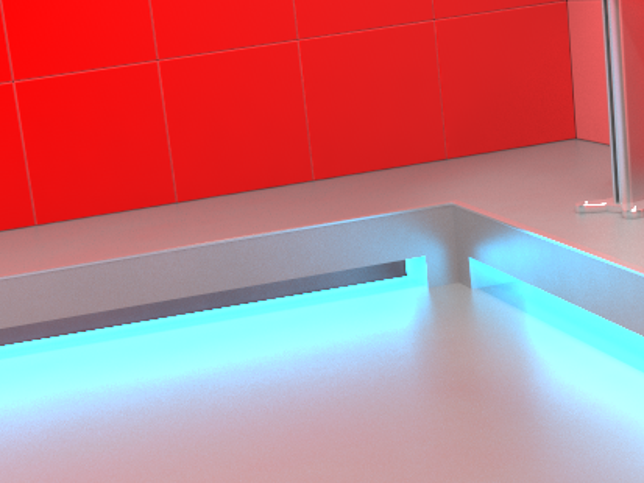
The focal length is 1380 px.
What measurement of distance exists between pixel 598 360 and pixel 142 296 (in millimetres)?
1350

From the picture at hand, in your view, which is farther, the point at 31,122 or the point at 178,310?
the point at 31,122

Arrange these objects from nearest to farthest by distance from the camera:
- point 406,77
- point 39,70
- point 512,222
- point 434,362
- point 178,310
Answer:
point 434,362 < point 512,222 < point 178,310 < point 39,70 < point 406,77

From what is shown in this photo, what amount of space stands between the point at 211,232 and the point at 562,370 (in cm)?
129

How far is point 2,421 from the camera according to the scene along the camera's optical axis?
11.2 ft

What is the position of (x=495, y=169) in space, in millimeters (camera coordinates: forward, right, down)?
(4771, 577, -243)

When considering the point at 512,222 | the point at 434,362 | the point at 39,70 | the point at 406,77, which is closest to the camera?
the point at 434,362

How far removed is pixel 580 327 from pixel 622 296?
42cm

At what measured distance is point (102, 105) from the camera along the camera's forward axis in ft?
15.5

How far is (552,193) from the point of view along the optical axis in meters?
4.22

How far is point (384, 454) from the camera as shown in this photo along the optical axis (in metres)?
2.92

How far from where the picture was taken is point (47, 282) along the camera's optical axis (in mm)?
3954

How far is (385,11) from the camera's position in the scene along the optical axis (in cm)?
493

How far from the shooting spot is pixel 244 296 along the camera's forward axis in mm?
4338

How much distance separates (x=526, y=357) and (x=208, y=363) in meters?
0.84

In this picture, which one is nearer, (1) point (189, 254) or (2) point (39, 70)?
(1) point (189, 254)

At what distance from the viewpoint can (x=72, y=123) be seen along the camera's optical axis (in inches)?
185

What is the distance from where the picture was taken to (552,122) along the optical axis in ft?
17.0

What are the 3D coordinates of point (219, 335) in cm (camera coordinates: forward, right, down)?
(400, -30, 27)

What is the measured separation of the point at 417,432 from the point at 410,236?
1285 millimetres

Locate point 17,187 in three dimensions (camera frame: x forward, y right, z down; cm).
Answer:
(467, -104, -19)

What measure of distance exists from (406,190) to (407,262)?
0.26 metres

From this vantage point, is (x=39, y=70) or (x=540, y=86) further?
(x=540, y=86)
